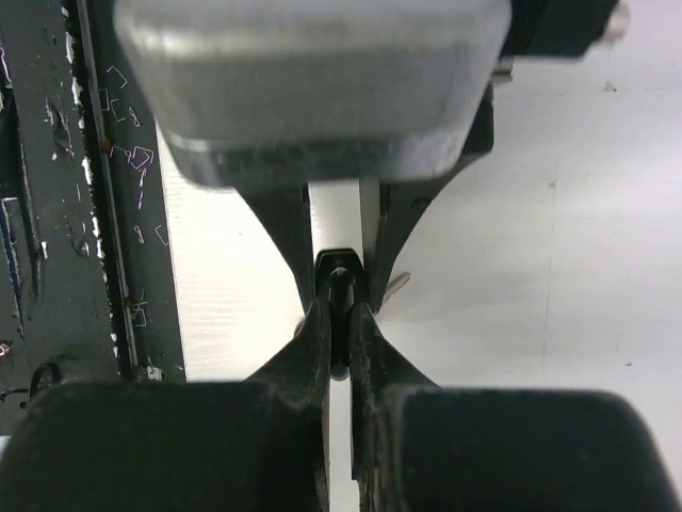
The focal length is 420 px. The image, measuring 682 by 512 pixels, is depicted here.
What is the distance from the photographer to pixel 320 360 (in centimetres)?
9.2

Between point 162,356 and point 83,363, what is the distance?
0.05 m

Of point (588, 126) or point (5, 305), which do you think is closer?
point (588, 126)

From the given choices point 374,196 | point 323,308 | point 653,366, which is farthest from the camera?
point 653,366

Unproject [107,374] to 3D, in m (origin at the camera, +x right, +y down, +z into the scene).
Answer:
(-0.163, 0.078, 0.283)

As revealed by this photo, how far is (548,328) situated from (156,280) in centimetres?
26.4

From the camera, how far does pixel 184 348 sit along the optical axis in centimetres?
28.0

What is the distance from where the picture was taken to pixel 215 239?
0.26 m

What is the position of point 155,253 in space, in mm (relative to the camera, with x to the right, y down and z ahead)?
(-130, -5, 284)

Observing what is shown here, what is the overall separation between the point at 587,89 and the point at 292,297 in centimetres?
21.3

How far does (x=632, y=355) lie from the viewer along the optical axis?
267mm

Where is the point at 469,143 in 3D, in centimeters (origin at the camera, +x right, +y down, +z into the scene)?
(3.2, -3.0, 10.5)

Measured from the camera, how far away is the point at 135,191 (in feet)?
0.90

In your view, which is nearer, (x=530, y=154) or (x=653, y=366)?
(x=530, y=154)

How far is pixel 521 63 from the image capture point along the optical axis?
0.768ft

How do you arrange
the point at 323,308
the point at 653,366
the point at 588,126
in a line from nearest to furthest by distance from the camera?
the point at 323,308 < the point at 588,126 < the point at 653,366

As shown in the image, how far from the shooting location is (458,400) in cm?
3.4

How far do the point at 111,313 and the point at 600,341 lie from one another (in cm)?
32.0

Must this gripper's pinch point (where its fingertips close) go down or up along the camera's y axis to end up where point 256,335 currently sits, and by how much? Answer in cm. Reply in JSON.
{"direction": "down", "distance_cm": 3.1}

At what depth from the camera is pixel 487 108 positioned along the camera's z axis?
0.338 ft

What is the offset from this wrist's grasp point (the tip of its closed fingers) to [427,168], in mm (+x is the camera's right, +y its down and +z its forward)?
(13, -32, -89)

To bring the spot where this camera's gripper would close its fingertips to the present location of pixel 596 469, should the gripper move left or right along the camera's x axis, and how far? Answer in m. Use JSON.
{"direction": "right", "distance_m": 0.019}

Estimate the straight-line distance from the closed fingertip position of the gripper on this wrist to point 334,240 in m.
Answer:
0.12

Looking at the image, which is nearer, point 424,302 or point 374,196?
point 374,196

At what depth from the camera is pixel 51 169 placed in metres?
0.26
